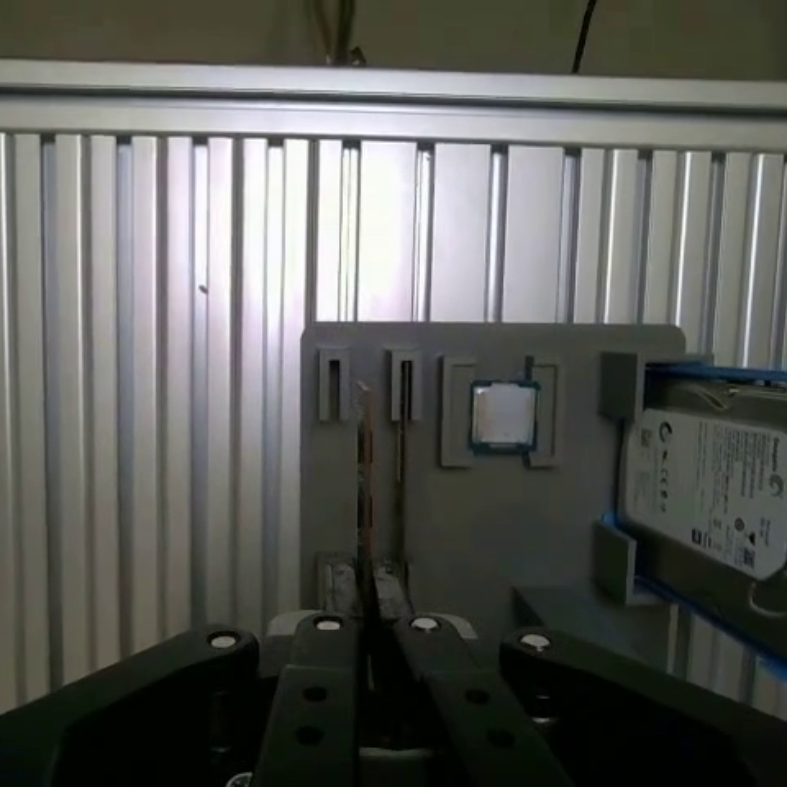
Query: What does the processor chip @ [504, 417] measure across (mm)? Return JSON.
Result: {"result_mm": 33}
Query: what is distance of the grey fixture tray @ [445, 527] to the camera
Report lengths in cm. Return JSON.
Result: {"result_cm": 35}
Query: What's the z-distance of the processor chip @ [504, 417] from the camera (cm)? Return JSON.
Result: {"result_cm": 33}
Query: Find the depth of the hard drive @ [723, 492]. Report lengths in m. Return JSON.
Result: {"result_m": 0.26}
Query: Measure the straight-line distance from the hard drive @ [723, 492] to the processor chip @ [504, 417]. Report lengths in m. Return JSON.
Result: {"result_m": 0.10}
